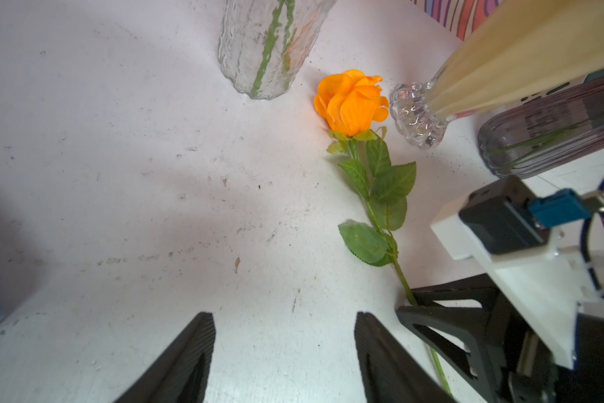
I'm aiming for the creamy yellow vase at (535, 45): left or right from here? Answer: right
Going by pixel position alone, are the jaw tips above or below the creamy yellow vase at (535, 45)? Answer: below
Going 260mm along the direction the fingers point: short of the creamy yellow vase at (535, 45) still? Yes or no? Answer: no
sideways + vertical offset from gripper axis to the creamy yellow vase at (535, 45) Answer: right: 202mm; up: 109mm
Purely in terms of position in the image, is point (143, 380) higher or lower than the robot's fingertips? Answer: lower
